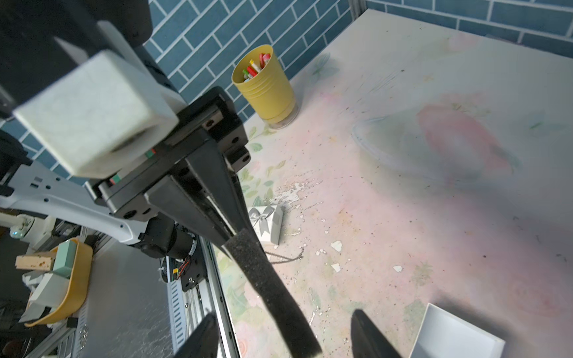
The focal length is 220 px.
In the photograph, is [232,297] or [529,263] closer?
[529,263]

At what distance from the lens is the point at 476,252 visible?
31.0cm

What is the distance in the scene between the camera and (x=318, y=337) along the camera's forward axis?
1.121 ft

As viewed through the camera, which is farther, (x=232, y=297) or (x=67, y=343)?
(x=67, y=343)

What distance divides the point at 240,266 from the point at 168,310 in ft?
1.760

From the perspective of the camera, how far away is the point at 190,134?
0.398 ft

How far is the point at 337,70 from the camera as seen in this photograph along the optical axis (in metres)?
0.627

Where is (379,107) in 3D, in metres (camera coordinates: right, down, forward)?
(0.201, -0.143, 0.503)

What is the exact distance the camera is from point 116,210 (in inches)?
4.53

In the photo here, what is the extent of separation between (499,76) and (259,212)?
494mm

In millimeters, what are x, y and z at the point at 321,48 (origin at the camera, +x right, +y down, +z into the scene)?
(112, -394, 761)

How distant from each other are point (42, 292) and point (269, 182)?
73.0 centimetres

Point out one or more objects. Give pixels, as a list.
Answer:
- necklace (285,258)
- foam insert (267,282)

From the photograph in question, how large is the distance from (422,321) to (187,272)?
1.567ft

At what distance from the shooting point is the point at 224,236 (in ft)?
0.389

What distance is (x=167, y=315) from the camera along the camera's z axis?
494mm

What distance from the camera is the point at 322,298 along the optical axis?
1.201ft

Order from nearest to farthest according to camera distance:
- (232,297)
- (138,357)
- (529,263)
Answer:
(529,263), (232,297), (138,357)
